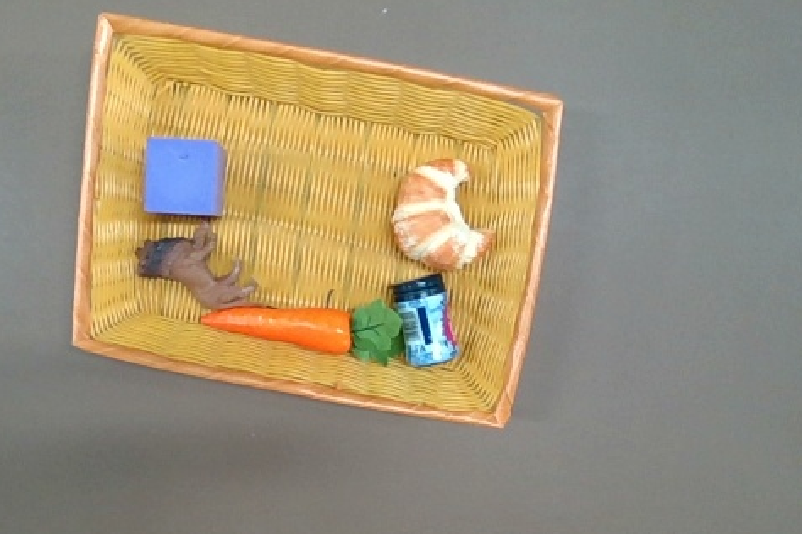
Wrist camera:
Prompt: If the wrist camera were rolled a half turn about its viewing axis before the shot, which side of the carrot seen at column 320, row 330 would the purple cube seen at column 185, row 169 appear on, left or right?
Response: Right

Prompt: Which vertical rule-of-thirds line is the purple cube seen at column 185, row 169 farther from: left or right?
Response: Right

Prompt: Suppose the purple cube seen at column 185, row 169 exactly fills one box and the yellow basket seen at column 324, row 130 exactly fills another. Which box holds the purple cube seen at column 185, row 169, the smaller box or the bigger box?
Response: The smaller box

